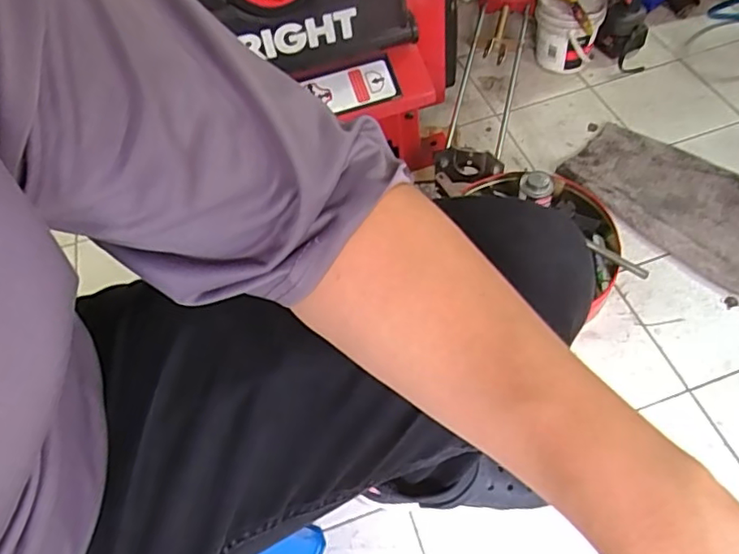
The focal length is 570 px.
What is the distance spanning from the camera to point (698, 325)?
794 mm

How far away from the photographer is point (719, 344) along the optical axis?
77.5 cm

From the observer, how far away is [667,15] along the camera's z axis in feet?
3.92

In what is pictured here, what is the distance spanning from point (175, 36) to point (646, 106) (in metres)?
1.06

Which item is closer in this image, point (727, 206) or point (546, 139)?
point (727, 206)

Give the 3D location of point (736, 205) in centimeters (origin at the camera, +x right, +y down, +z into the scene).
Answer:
(59.0, -11.5, 88.8)

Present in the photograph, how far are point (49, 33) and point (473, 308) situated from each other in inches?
6.90

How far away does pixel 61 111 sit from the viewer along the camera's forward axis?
18.0 centimetres

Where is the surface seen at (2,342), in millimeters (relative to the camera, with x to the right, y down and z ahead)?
(-118, 21, 192)

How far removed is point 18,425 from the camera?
205mm

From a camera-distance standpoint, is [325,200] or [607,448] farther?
[325,200]

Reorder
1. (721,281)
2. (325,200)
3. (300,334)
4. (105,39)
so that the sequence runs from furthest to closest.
(721,281) > (300,334) > (325,200) > (105,39)

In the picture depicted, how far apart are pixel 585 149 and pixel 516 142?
122 millimetres

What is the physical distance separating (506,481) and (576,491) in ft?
1.60

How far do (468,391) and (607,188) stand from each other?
31.71 inches

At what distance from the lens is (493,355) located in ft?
0.75

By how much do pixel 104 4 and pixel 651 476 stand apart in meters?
0.24

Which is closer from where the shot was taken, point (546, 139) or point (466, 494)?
point (466, 494)

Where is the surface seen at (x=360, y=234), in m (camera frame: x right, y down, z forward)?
(-0.004, -0.020, 0.258)

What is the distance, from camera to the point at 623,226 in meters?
0.89

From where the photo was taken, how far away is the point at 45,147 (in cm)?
18.3

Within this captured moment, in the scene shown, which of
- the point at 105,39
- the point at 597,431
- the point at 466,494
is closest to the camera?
the point at 105,39

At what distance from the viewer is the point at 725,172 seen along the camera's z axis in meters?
0.92
